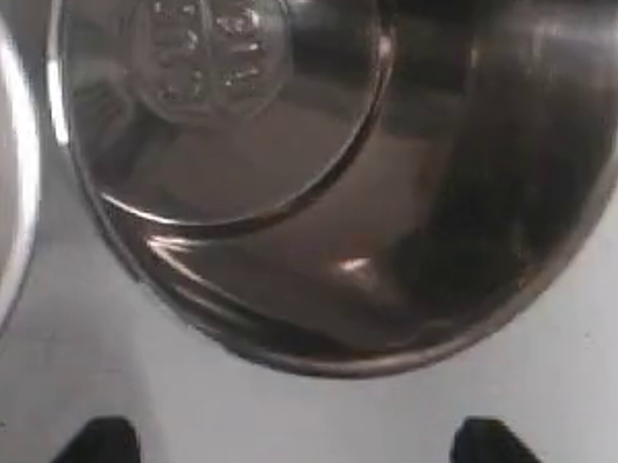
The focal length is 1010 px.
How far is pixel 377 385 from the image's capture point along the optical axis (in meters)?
0.242

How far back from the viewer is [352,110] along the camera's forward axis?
0.220m

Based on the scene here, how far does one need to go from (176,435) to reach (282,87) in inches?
3.14

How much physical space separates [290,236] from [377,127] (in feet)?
0.101

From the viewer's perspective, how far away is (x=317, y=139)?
0.719 ft

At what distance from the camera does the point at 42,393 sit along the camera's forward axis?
0.212 meters

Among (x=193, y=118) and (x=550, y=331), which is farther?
(x=550, y=331)

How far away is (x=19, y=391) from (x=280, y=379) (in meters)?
0.058

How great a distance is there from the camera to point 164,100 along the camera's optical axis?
20.6cm

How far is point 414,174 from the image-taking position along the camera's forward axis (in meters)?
0.215

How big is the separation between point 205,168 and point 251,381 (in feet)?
0.168

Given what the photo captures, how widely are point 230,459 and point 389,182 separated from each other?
73 mm

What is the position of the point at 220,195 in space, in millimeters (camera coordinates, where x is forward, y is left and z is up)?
(213, 19, 8)

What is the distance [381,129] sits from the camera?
0.725 feet

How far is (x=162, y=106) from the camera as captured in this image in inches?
8.11

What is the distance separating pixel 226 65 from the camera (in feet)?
0.687

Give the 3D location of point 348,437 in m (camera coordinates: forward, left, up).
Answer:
(0.241, -0.009, -0.049)

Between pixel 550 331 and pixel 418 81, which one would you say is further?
pixel 550 331

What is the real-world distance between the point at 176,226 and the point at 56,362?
3.8 centimetres

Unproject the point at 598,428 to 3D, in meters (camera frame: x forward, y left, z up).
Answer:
(0.265, -0.074, -0.051)
